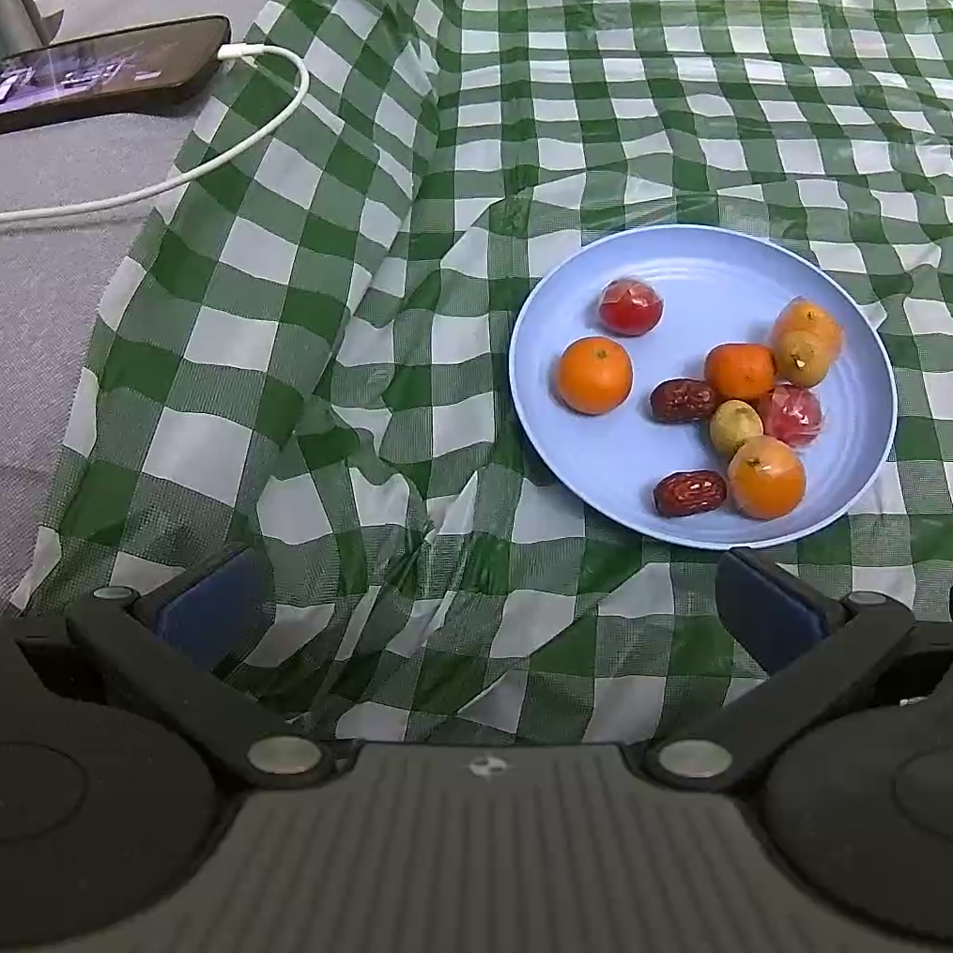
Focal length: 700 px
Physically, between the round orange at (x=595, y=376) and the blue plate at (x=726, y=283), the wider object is the blue plate.
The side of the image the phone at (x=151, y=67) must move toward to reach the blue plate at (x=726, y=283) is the right.
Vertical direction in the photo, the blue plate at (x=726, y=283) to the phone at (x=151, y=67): up.
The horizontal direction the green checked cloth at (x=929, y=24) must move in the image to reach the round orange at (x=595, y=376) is left.
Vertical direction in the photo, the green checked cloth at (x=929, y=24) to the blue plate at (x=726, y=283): down.
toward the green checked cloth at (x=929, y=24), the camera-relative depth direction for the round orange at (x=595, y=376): farther
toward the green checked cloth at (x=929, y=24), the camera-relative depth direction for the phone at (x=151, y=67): farther
